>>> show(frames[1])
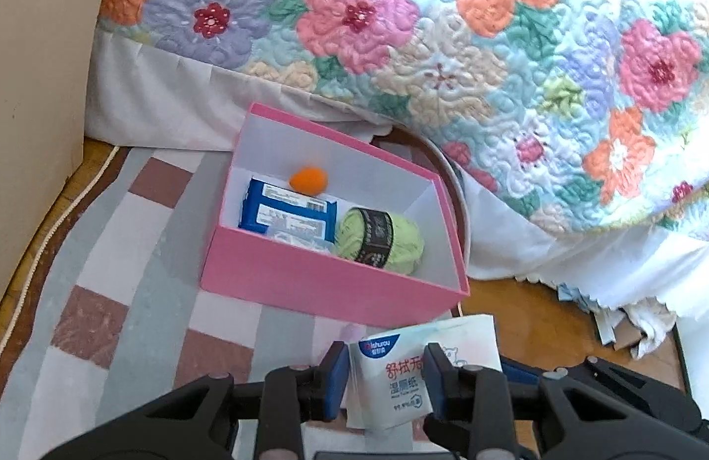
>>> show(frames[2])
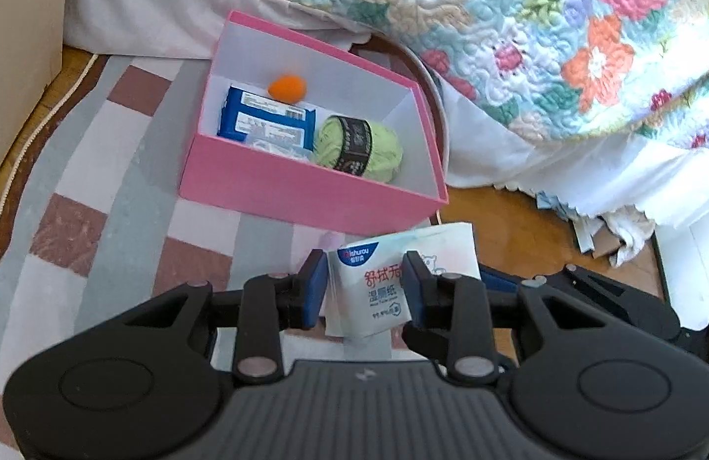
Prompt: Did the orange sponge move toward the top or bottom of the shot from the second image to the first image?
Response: bottom

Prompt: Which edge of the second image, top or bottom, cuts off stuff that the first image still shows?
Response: top

